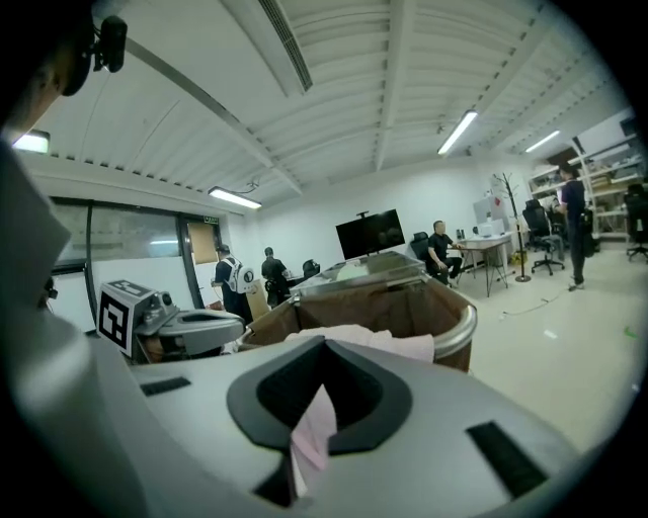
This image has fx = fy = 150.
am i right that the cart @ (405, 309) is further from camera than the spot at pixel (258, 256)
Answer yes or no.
no
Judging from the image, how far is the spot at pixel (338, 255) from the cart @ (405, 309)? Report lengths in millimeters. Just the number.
2948
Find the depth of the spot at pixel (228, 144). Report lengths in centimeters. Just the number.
153.0
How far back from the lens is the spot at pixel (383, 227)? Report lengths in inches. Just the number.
107.5
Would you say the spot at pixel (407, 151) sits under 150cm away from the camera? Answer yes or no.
no
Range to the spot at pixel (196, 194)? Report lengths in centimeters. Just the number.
221.0
